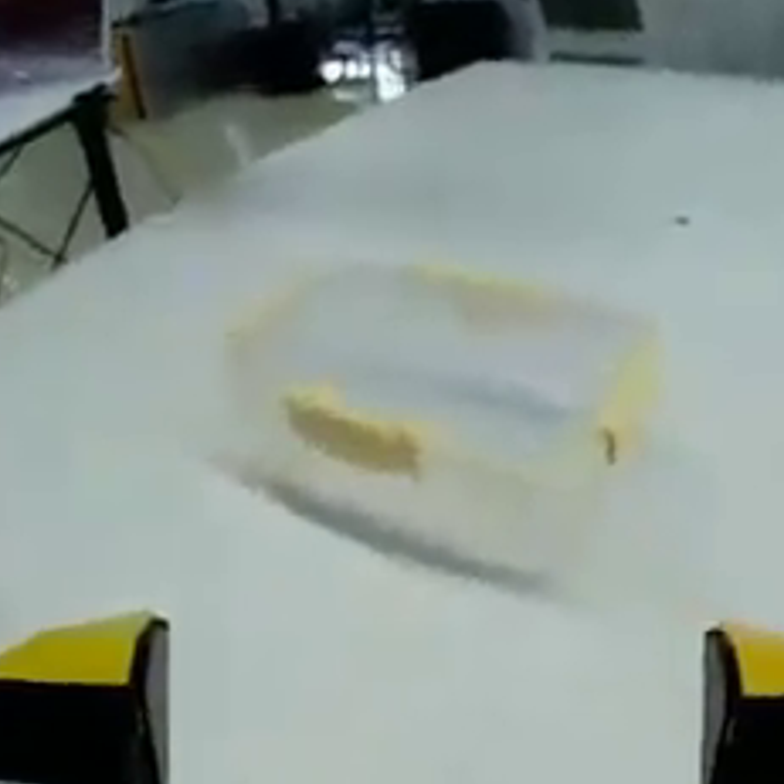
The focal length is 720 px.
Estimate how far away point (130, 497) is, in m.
0.340
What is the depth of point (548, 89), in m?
1.001
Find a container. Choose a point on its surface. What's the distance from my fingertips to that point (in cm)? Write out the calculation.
Where the fingertips would meet: at (482, 610), depth: about 12.8 cm
Container: at (375, 442), depth: about 26.2 cm
Ahead = object depth - fingertip depth = 26.2 - 12.8 = 13.4 cm
Right of the fingertips: about -2.9 cm
Down from the fingertips: about -0.9 cm
Straight-line distance = sqrt(ahead^2 + right^2 + down^2) = sqrt(13.4^2 + (-2.9)^2 + (-0.9)^2) = 13.7 cm
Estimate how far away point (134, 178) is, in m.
3.540
